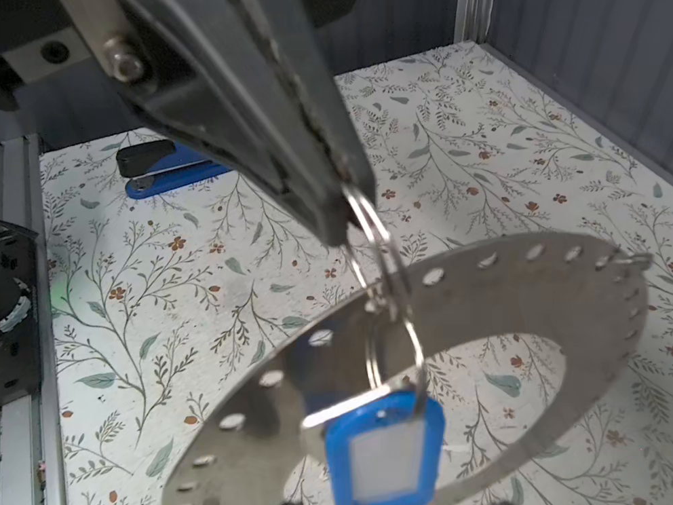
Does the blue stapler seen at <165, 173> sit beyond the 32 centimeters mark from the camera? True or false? true
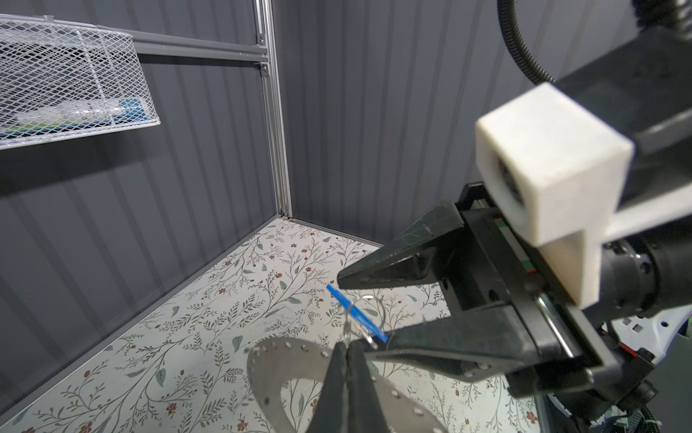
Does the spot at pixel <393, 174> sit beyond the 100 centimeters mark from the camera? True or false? false
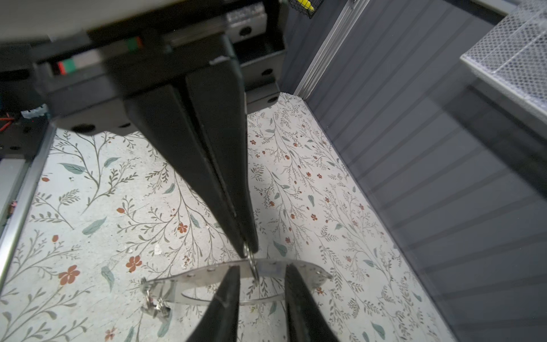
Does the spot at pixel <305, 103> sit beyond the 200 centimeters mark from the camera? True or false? false
